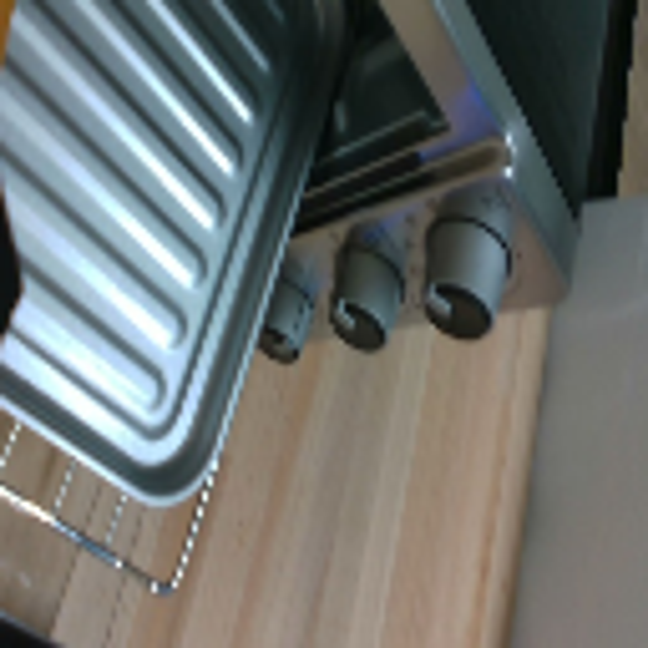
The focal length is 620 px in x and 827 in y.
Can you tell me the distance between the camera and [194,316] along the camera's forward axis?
27.5 cm

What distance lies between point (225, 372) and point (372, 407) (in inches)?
8.51

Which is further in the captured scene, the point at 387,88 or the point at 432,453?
the point at 432,453

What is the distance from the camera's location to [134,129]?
10.33 inches

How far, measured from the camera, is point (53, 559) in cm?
31.7

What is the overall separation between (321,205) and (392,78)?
6.0cm

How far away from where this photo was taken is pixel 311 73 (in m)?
0.322

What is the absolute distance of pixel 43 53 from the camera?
0.239 meters

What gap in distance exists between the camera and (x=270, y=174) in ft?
1.003

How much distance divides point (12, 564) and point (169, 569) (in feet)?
0.291

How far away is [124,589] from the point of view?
1.126 ft

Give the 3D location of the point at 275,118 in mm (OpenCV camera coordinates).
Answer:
(-24, -76, 311)

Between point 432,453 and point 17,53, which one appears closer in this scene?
point 17,53

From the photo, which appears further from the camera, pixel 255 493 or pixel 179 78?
pixel 255 493

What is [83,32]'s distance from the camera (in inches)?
9.85

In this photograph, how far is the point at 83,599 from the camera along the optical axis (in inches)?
12.89

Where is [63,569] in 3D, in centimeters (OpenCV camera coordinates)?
(-13.3, 9.4, 32.0)

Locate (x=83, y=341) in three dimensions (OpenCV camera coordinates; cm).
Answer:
(-9.3, 0.6, 24.3)

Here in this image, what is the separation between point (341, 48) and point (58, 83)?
0.139 meters

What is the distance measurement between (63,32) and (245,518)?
244mm

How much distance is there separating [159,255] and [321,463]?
8.28 inches
